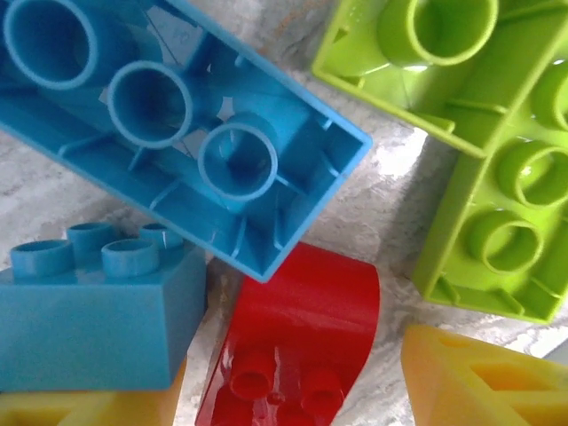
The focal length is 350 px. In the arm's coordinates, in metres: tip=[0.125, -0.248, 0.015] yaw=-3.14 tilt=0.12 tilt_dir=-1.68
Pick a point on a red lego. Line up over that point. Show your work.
Red lego: pixel (295, 351)
Where the gripper would land: (293, 344)
Error right in the picture ≈ 0.000 m
Error up in the picture ≈ 0.013 m (measured parallel to the ground, though from here the point appears below the landing spot)
Picture right, in the arm's axes = (cos(yaw), sin(yaw)) = (cos(-3.14), sin(-3.14)) = (-1.000, -0.002)
Picture up, in the arm's axes = (-sin(yaw), cos(yaw)) = (0.002, -1.000)
Move = error right · picture right + error up · picture up = 0.000 · (-1.000, -0.002) + 0.013 · (0.002, -1.000) = (0.000, -0.013) m
Goal = tip + move = (0.125, -0.248) + (0.000, -0.013) = (0.125, -0.261) m
Distance to move = √(0.000² + (-0.013)²) = 0.013 m
Lined up before the move (within 0.02 m)? 0.013 < 0.02, so yes
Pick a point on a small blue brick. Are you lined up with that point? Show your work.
Small blue brick: pixel (101, 310)
Where the gripper would land: (293, 344)
Error right in the picture ≈ -0.031 m
Error up in the picture ≈ 0.031 m
Picture right, in the arm's axes = (cos(yaw), sin(yaw)) = (cos(-3.14), sin(-3.14)) = (-1.000, -0.002)
Picture up, in the arm's axes = (-sin(yaw), cos(yaw)) = (0.002, -1.000)
Move = error right · picture right + error up · picture up = -0.031 · (-1.000, -0.002) + 0.031 · (0.002, -1.000) = (0.031, -0.031) m
Goal = tip + move = (0.125, -0.248) + (0.031, -0.031) = (0.156, -0.279) m
Distance to move = √(0.031² + (-0.031)²) = 0.044 m
Lined up (within 0.02 m)? 0.044 ≥ 0.02, so no
